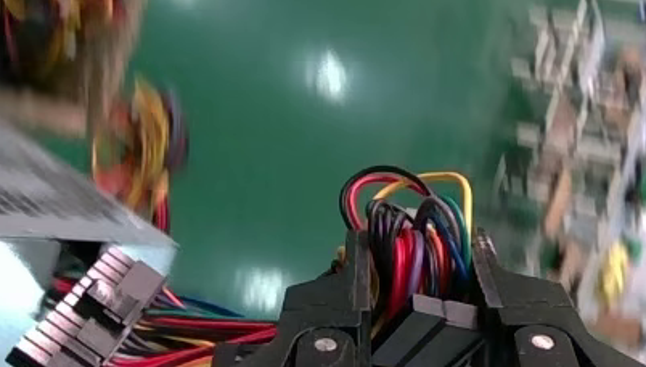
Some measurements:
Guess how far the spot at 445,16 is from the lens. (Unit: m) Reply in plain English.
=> The camera is separated from the spot at 445,16 by 3.253 meters.
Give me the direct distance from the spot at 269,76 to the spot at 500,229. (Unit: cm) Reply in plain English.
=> The actual distance between the spot at 269,76 and the spot at 500,229 is close to 285.2 centimeters.
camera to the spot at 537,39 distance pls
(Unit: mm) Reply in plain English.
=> The spot at 537,39 has a depth from the camera of 4334 millimeters.
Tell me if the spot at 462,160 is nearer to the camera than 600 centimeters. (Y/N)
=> Y
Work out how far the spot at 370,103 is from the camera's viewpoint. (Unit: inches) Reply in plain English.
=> The distance from the camera to the spot at 370,103 is 114.2 inches.
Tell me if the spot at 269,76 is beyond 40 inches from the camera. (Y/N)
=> Y
